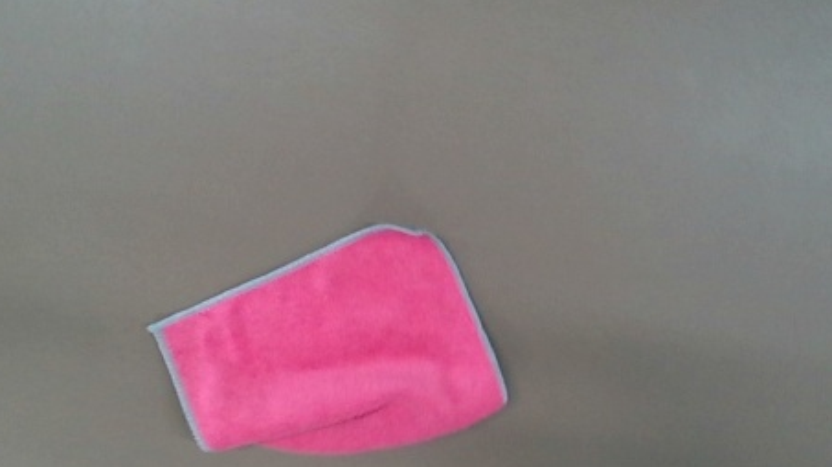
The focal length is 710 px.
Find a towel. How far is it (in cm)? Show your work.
Pixel: (353, 348)
Endpoints: (189, 425), (471, 304)
Apparent size = sqrt((471 - 189)^2 + (425 - 304)^2) = 307 px
True size ≈ 24.2 cm
Distance from the camera = focal length * true size / apparent size = 710 * 24.2 / 307 = 56.0 cm
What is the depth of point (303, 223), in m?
0.531
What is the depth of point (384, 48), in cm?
50.1
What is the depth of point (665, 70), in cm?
49.3
